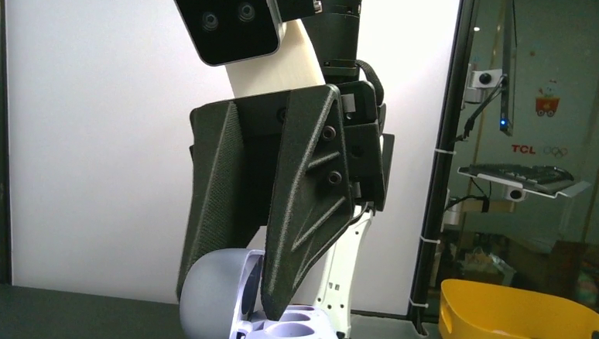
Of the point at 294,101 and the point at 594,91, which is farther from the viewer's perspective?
the point at 594,91

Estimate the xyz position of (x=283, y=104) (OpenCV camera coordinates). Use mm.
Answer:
(-7, -30, 154)

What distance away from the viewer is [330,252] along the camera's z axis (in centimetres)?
50.5

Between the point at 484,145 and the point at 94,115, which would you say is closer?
the point at 94,115

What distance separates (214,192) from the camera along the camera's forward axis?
127 millimetres

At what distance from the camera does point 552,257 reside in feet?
8.781

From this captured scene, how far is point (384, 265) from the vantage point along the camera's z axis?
808mm

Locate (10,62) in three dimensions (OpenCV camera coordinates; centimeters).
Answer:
(-65.6, -24.3, 74.2)

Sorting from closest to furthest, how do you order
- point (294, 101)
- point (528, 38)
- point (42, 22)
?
point (294, 101) → point (42, 22) → point (528, 38)

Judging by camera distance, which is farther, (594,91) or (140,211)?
(594,91)

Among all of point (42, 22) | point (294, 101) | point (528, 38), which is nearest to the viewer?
point (294, 101)

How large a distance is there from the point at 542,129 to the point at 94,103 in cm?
277.6

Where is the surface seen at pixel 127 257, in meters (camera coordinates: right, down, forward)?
(-0.421, 0.215, 0.807)

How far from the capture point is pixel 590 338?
0.705 metres

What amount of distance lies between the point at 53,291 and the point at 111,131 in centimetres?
39.7

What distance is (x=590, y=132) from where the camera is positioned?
8.005 ft

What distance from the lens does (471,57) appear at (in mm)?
742

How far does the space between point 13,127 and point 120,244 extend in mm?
368

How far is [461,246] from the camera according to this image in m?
2.826

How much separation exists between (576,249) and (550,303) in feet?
8.214

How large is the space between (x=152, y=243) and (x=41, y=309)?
9.96 inches

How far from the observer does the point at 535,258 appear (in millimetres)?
2763

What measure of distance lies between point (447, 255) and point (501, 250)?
1.403ft
